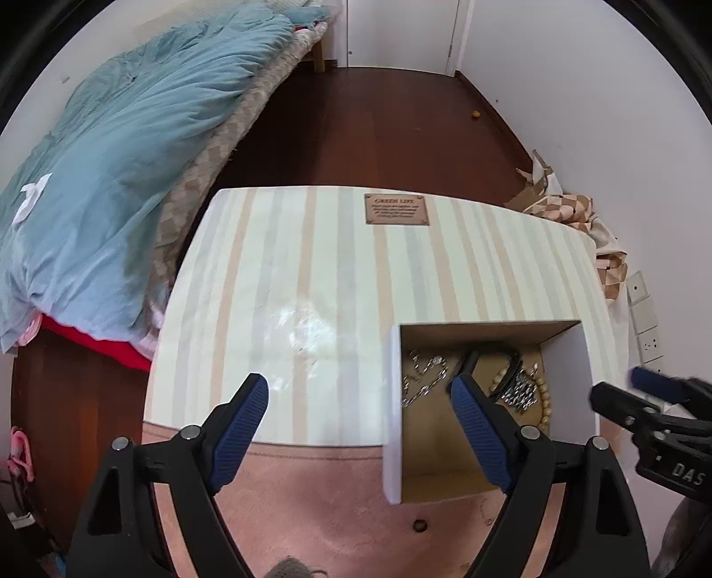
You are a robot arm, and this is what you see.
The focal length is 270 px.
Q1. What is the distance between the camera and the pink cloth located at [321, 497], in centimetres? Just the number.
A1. 18.8

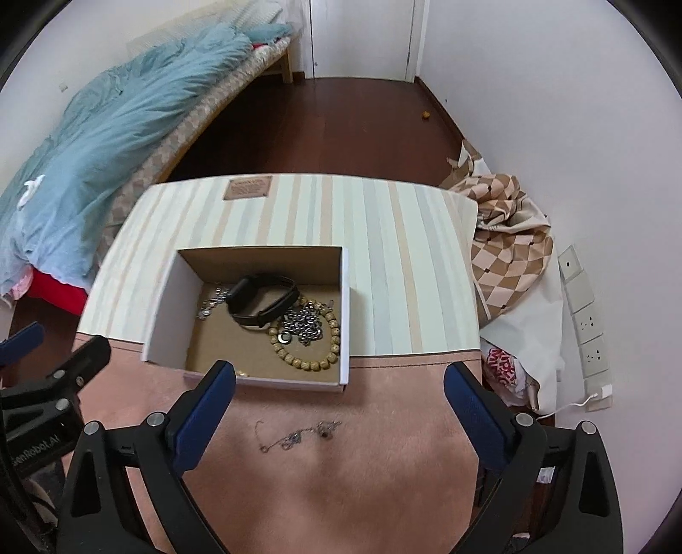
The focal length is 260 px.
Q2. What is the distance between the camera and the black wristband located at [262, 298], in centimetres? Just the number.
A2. 28.4

